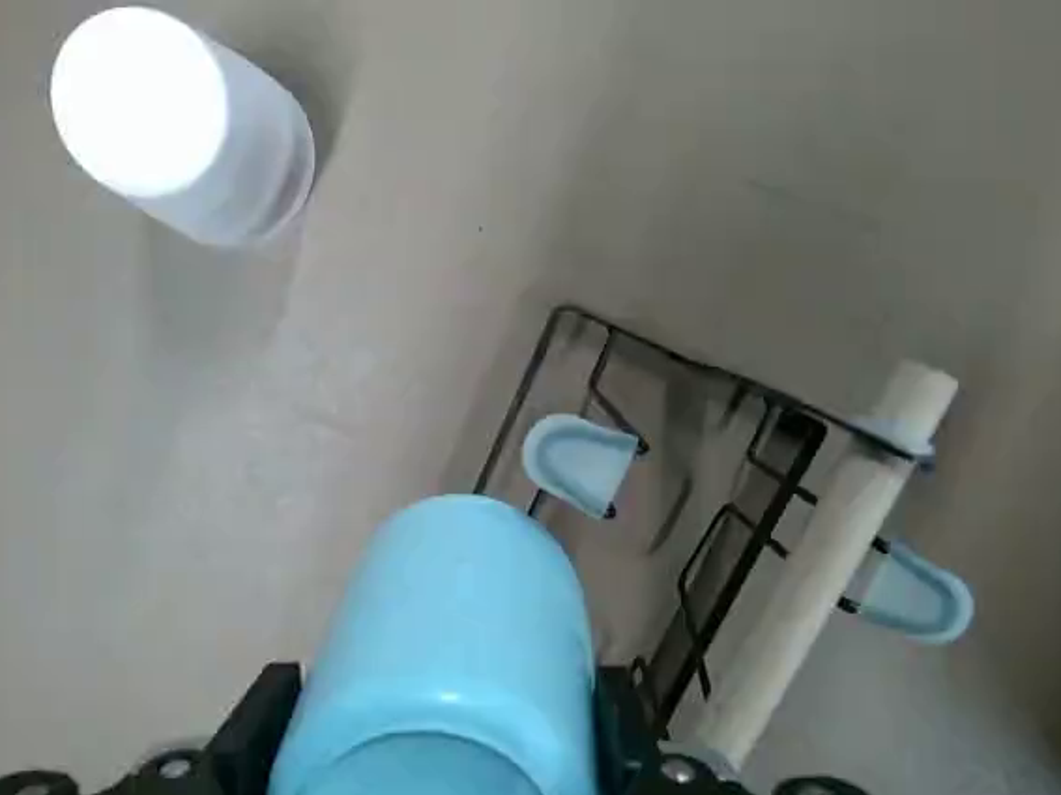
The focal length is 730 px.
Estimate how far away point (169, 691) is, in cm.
35.3
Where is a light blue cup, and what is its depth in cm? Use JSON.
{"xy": [435, 775], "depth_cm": 11.1}
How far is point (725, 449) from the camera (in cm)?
33.2
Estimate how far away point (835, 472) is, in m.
0.161
